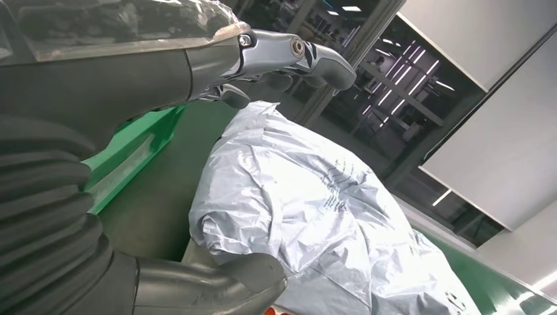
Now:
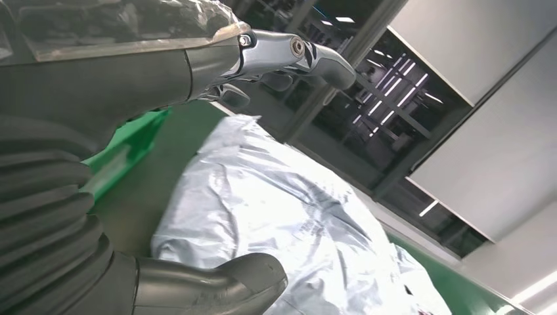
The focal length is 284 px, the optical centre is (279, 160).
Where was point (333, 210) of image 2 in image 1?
[350, 191]
